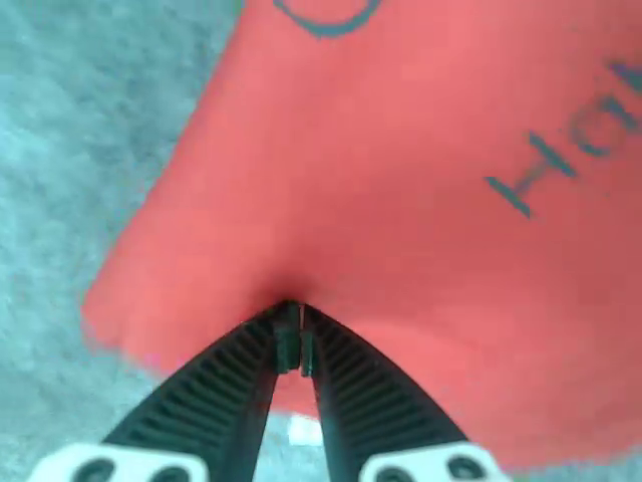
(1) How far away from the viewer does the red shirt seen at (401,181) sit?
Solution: 12.8 centimetres.
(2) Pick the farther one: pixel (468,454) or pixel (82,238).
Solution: Pixel (82,238).
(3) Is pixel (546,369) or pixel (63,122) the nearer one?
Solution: Pixel (63,122).
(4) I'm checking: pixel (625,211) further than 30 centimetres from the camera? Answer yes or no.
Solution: No.
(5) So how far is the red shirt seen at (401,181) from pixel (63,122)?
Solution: 9.9 centimetres.
